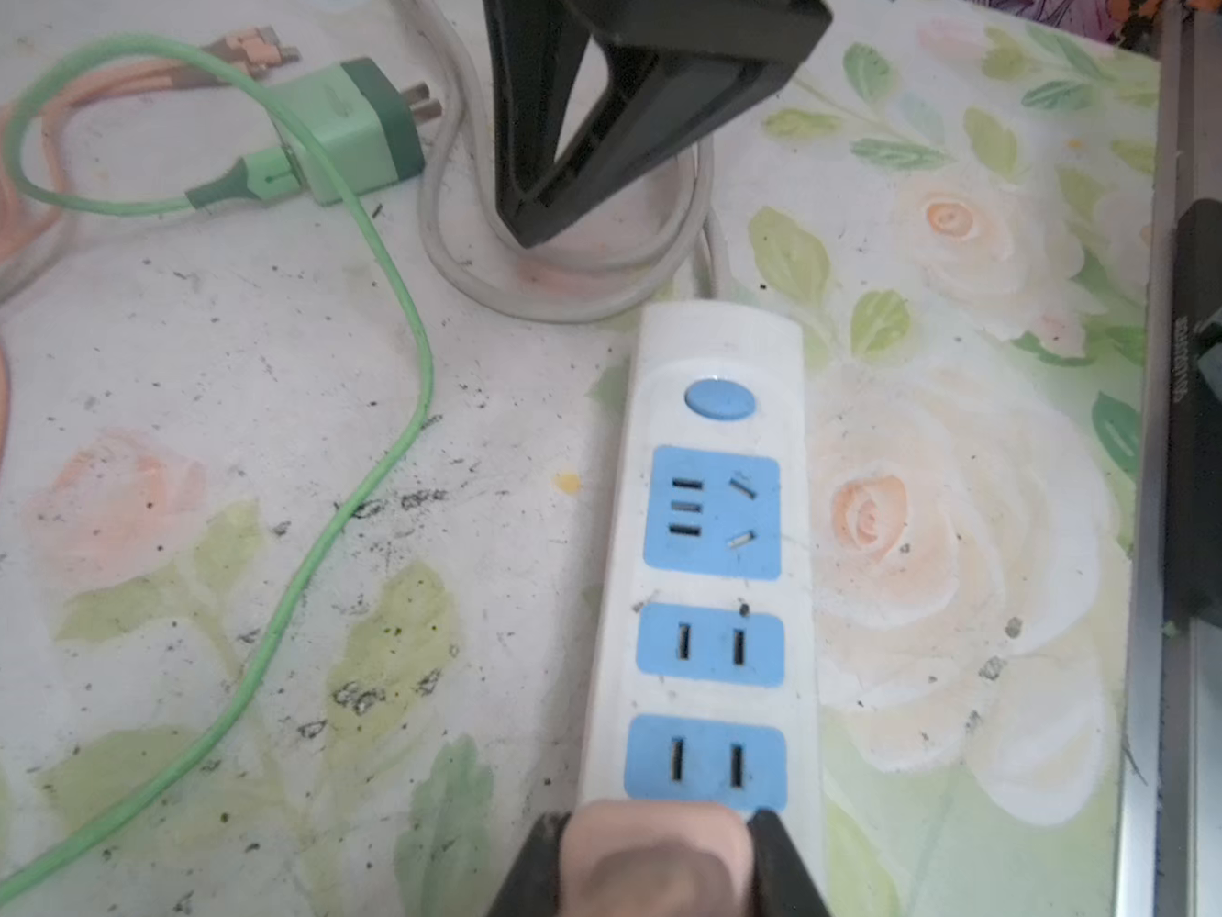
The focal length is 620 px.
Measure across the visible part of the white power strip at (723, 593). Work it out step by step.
Real span ~ 5.0 cm
Edge pixels: (603, 599), (812, 589)
Apparent span = sqrt((812 - 603)**2 + (599 - 589)**2) = 209 px
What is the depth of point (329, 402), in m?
0.199
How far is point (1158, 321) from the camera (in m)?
0.249
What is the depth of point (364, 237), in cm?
22.7
